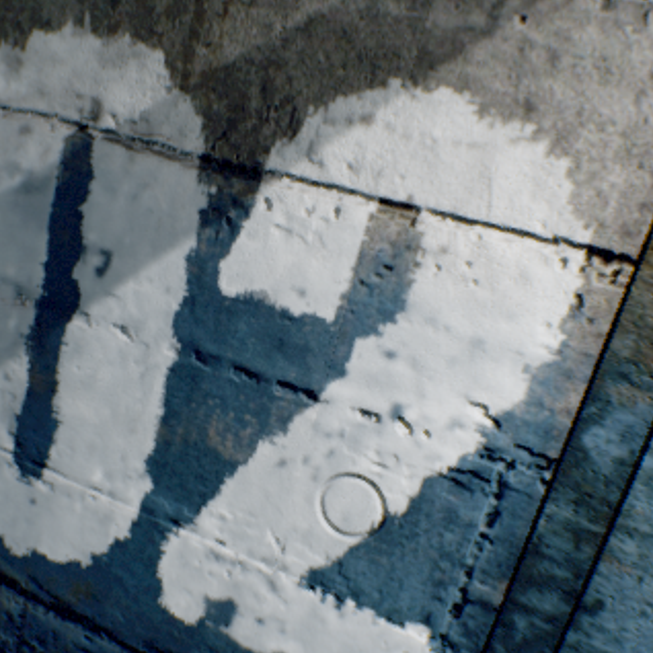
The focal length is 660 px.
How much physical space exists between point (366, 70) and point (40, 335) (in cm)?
76

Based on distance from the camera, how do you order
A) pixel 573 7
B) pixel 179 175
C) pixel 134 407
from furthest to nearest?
pixel 134 407, pixel 179 175, pixel 573 7

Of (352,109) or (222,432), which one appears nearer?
(352,109)

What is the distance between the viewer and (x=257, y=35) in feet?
3.45

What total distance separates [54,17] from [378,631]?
122 centimetres

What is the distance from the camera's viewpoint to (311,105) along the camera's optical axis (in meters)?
1.05

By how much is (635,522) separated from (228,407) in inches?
25.2

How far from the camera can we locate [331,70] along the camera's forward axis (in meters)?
1.03

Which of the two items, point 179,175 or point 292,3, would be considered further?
point 179,175

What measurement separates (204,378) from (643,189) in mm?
726

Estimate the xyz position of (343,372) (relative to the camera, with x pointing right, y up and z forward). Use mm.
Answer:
(23, -78, 1093)

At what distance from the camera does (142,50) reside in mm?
1100

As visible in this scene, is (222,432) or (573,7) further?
(222,432)

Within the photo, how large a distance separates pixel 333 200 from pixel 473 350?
32 cm

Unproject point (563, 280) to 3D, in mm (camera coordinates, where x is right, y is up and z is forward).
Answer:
(332, 63, 999)

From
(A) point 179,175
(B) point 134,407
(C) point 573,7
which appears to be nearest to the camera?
(C) point 573,7

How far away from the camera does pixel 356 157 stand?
104 cm

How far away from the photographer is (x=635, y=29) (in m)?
0.94

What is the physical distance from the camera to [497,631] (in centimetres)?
105

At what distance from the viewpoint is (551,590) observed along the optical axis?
3.36ft

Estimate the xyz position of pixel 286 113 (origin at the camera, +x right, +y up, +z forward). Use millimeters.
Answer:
(-70, 334, 1059)

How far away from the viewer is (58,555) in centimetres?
129

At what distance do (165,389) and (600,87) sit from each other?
0.82m
